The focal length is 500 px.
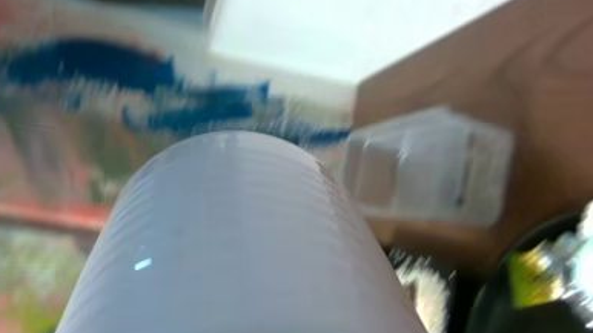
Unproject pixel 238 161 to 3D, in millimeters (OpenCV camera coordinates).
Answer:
(-13, -1, 109)

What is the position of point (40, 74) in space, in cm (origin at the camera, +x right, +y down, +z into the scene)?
(-53.5, -19.4, 100.7)

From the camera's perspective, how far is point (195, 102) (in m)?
1.090

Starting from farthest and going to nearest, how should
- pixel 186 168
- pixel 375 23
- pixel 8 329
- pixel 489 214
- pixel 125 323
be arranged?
pixel 8 329, pixel 375 23, pixel 489 214, pixel 186 168, pixel 125 323

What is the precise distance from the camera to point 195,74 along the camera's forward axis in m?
1.090

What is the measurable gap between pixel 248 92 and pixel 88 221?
1.469 ft

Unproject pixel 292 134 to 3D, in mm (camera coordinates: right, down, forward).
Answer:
(-11, -72, 1145)

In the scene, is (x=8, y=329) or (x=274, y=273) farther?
(x=8, y=329)

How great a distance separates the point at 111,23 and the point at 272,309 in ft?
3.622

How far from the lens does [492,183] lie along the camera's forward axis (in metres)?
0.598

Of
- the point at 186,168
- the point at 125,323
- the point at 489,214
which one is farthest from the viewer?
the point at 489,214

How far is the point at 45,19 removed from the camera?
3.312 ft

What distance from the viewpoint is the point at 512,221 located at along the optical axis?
1.913ft

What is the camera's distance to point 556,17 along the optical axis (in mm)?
586

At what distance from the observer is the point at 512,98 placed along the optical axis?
63.0 cm

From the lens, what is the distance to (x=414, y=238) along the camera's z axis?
2.579 feet

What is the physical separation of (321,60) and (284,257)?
1012 mm

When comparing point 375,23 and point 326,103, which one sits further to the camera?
point 326,103

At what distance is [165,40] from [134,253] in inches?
41.84

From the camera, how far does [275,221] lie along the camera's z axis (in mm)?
85

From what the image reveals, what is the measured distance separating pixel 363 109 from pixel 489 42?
41.9 centimetres

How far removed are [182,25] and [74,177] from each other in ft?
1.315

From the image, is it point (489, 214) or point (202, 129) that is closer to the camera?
point (489, 214)
